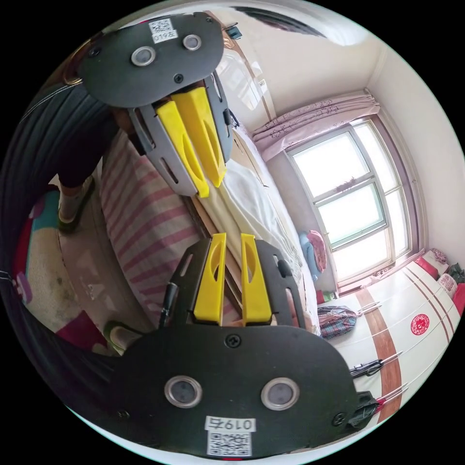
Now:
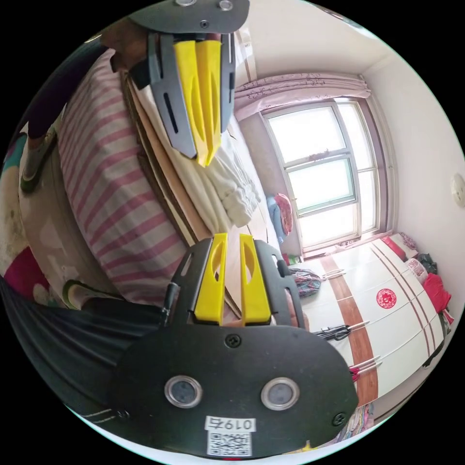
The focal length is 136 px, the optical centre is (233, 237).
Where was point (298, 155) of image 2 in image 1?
[326, 188]
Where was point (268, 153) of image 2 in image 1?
[297, 191]
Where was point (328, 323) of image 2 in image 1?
[361, 360]
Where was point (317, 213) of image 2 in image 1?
[349, 245]
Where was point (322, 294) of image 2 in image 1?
[357, 331]
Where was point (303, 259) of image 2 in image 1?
[339, 295]
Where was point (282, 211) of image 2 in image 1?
[315, 249]
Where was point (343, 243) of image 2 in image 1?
[378, 273]
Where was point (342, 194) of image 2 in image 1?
[373, 221]
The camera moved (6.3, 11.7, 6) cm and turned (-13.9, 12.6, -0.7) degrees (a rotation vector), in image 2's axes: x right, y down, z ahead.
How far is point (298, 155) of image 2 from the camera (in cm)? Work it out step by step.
In image 1: (326, 188)
Lens distortion: too large to triangulate
Depth by eye ≈ 234.4 cm
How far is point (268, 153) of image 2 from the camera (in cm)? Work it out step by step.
In image 1: (297, 191)
Lens distortion: too large to triangulate
Depth by eye ≈ 223.7 cm
